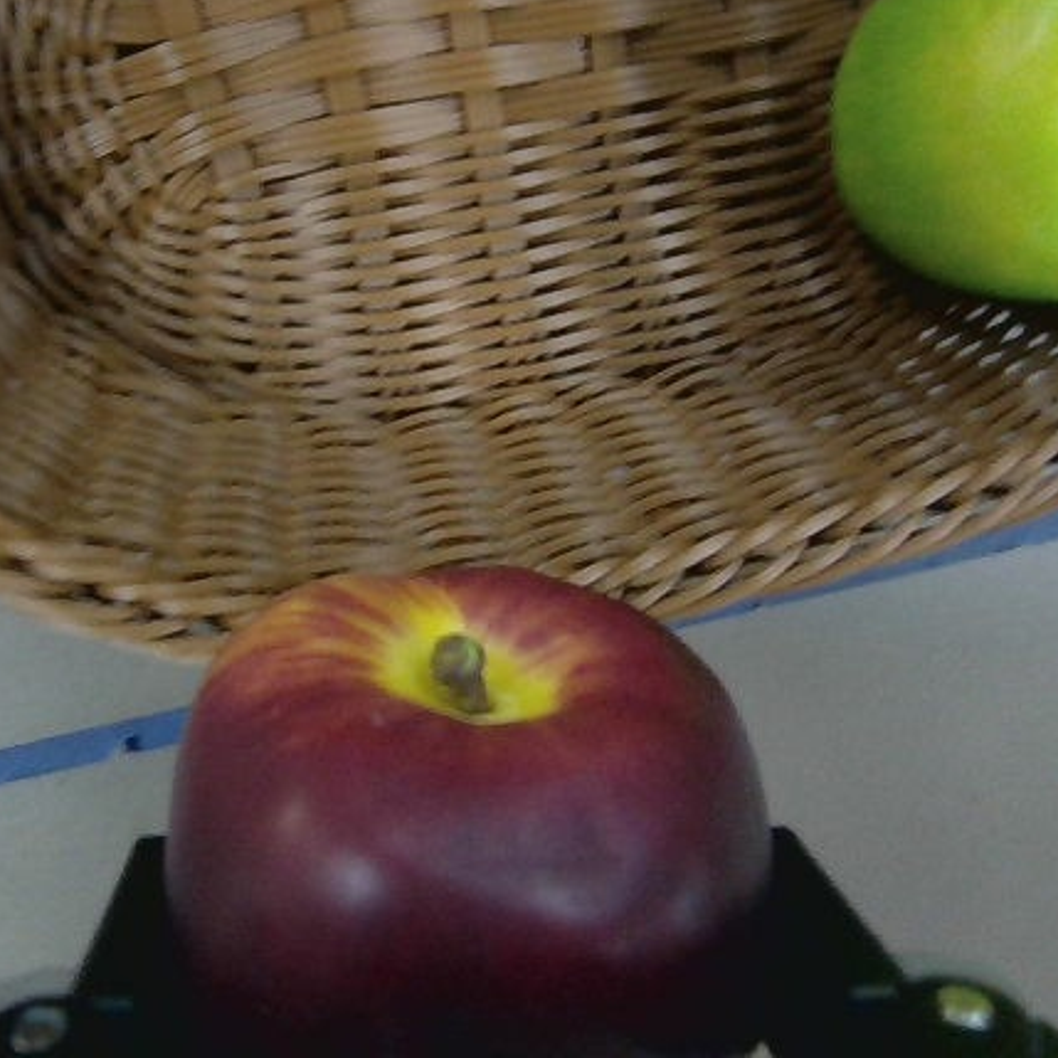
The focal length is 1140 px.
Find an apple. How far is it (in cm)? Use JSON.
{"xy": [472, 829], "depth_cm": 11.2}
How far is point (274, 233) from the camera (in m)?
0.265
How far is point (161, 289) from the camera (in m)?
0.265
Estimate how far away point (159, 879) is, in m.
0.131
